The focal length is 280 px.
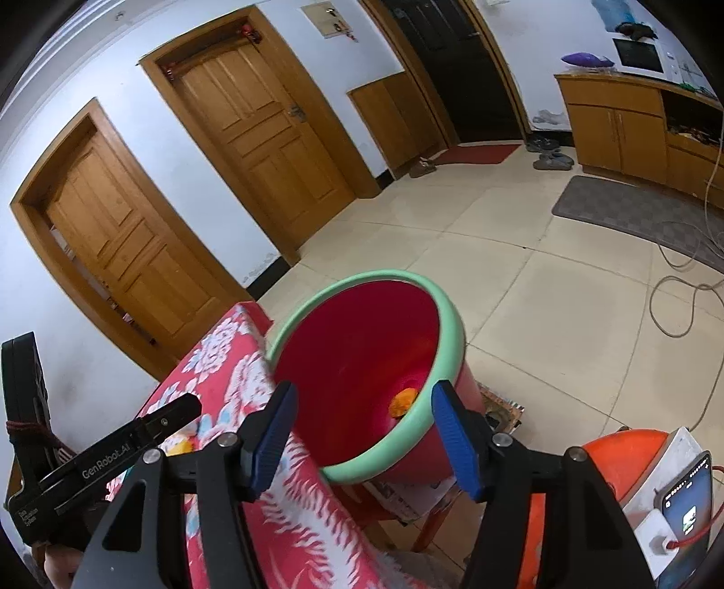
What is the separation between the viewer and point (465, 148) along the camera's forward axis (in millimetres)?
2062

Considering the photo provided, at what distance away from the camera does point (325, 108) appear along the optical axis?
163.8 centimetres

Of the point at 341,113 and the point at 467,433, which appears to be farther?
the point at 341,113

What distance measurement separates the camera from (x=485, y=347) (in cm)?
77.9

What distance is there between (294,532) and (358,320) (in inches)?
10.90

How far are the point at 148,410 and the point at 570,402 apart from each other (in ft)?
3.139

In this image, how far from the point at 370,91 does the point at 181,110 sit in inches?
57.07

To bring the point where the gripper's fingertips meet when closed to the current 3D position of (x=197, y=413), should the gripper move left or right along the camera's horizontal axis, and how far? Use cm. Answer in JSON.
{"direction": "left", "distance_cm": 11.5}

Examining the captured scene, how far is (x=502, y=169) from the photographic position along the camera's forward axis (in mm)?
1487

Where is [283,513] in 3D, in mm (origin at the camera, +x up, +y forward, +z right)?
(-148, 163, -59)

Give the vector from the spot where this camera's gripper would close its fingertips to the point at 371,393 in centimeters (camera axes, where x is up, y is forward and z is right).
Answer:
(-9.7, 33.0, 1.3)

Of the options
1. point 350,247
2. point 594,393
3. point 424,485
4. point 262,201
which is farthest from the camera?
point 262,201

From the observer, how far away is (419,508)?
33.6 centimetres

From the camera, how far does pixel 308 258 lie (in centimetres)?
189.9

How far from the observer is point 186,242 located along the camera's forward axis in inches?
58.75

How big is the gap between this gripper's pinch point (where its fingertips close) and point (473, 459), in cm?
6.8

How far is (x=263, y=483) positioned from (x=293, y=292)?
1672mm

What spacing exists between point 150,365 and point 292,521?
2.049 metres

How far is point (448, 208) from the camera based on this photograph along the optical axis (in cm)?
145.1

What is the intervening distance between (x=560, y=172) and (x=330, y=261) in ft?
5.042

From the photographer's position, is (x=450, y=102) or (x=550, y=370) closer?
(x=550, y=370)

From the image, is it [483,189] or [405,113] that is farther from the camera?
[405,113]

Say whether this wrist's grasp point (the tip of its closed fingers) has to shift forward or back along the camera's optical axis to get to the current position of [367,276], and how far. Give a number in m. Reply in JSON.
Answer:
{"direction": "forward", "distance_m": 0.206}

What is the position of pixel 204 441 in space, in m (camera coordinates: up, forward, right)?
(-0.149, 0.264, -0.186)

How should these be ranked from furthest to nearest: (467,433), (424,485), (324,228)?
(324,228), (424,485), (467,433)

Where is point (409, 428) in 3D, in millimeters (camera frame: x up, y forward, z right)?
(-78, 179, 32)

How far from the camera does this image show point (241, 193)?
1582mm
